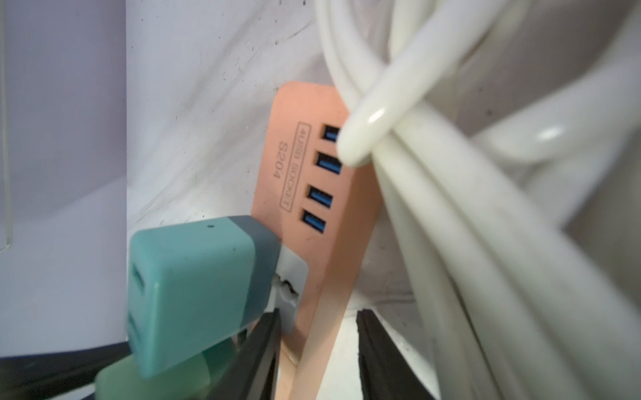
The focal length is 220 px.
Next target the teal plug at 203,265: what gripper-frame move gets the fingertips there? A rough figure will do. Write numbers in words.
four centimetres left, four centimetres up, one centimetre back

